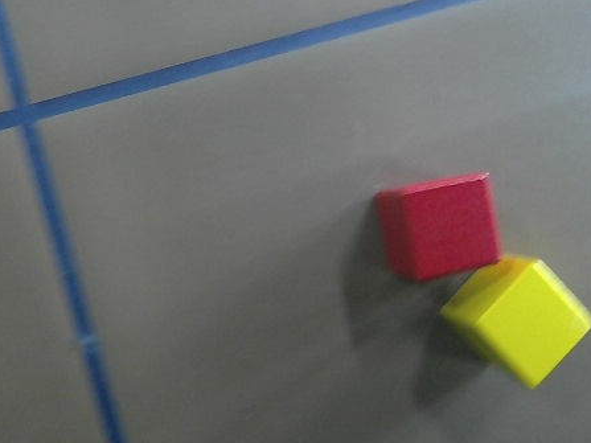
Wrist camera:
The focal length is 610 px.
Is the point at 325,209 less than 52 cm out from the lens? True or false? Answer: True
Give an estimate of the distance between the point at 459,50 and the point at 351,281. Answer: 15.7 cm
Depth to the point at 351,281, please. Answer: 37.3 cm
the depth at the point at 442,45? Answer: 38.0 cm
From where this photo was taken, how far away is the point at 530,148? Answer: 39.0 cm
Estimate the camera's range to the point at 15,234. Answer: 34.1 cm
